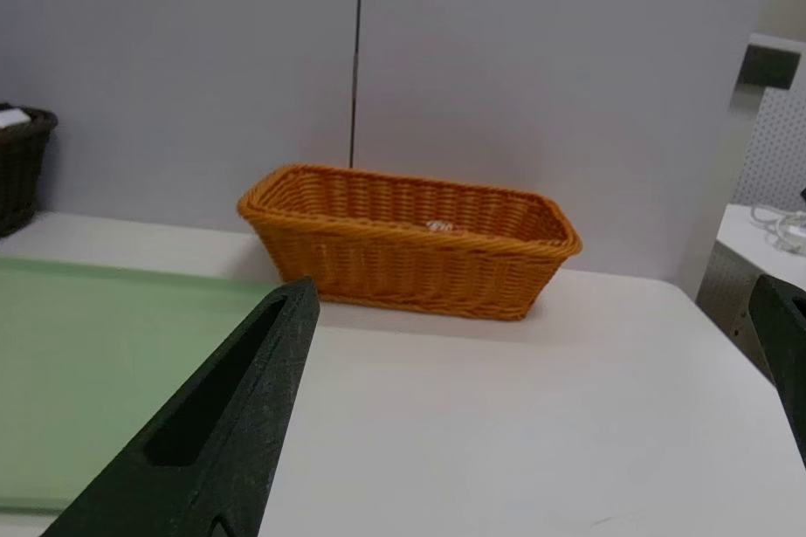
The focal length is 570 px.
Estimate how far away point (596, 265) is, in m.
0.684
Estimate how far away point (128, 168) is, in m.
0.601
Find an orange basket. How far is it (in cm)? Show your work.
Pixel: (409, 254)
Endpoints: (248, 223), (562, 263)
Size in the image = √((562 − 248)² + (263 − 223)²) = 317 px
Physical size ≈ 25.5 cm
Distance = focal length × physical size / size in the image = 570 × 25.5 / 317 = 45.9 cm
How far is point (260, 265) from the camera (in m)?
0.563
